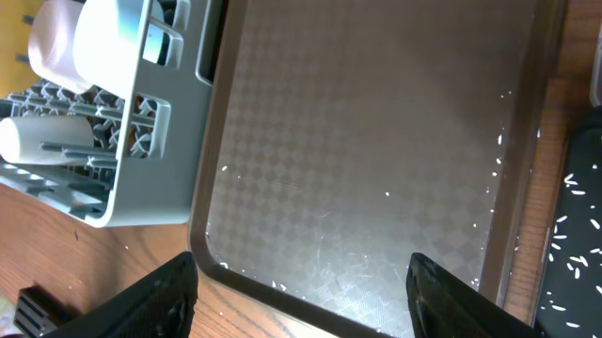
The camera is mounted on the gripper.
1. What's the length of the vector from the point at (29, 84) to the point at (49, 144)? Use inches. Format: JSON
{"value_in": 4.5}
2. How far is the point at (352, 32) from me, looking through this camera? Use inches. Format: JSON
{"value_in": 11.2}
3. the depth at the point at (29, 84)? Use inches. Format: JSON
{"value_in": 16.2}
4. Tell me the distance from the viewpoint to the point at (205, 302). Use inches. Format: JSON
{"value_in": 13.8}
